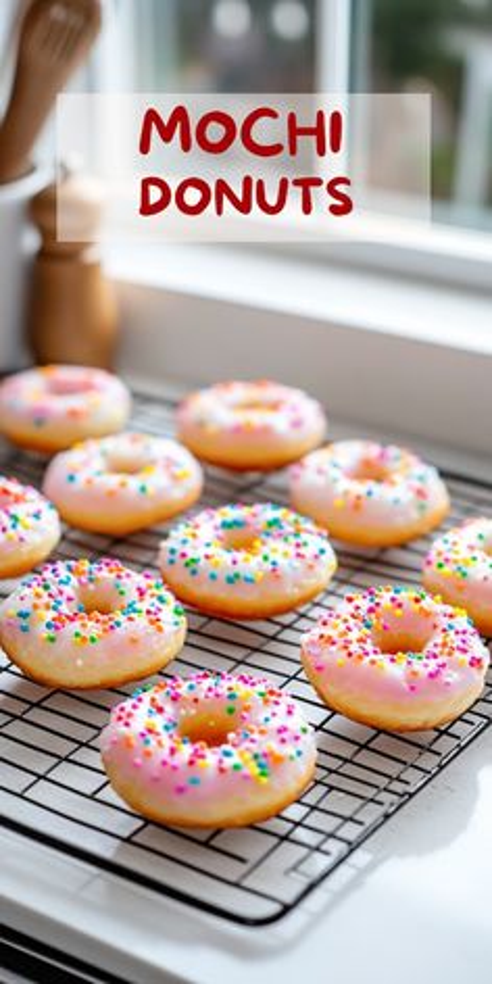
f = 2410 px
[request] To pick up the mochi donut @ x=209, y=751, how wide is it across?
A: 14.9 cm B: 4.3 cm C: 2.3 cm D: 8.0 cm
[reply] D
